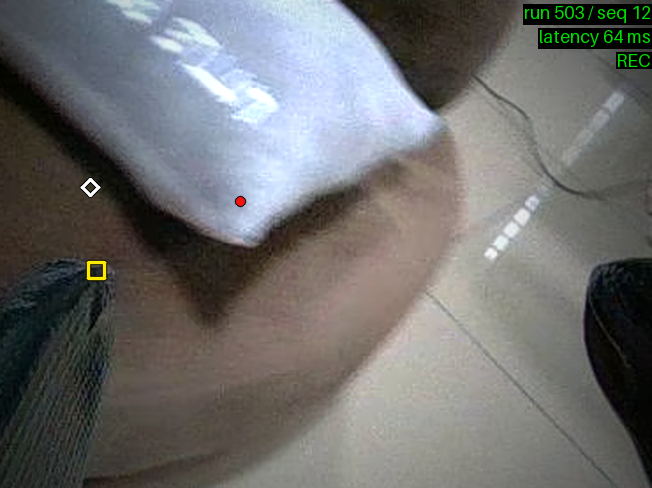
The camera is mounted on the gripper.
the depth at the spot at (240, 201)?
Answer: ~37.9cm.
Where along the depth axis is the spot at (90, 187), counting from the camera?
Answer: ~47.8cm.
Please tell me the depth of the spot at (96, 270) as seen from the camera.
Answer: ~9.6cm.
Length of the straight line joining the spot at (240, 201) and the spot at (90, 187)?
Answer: ~15.2cm.
